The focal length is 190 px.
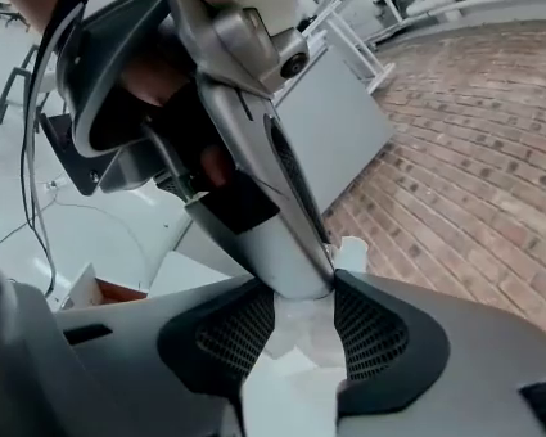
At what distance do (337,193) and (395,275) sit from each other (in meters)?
0.45

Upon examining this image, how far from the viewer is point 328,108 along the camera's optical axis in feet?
2.03

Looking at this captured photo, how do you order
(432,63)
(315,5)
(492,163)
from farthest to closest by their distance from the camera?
(315,5) > (432,63) > (492,163)

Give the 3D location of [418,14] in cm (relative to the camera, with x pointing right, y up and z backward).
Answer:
(96.7, 139.6, -63.1)

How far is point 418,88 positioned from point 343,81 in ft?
2.01

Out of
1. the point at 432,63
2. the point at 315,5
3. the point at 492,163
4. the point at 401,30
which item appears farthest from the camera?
the point at 315,5

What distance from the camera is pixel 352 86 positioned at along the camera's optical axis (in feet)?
1.88

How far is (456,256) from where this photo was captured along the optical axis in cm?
40.2

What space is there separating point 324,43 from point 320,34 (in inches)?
1.65

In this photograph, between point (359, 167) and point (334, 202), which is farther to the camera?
point (334, 202)

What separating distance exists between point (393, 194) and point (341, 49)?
1110mm

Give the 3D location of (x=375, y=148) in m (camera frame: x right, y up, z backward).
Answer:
(0.453, 0.301, -0.738)

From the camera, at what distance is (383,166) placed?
2.549 feet

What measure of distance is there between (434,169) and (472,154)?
14.6 centimetres

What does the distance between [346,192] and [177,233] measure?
82.0 centimetres

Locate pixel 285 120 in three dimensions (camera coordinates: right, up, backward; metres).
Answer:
(0.037, 0.348, -0.633)

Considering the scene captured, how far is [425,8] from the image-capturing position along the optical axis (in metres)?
0.54

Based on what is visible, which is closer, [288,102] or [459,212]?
[459,212]

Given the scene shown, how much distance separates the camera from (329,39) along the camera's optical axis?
92.4 cm

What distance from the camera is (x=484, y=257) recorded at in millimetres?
330

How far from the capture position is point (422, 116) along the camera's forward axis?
657 mm

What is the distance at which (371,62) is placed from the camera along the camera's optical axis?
0.90 metres

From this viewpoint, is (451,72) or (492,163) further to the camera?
(451,72)
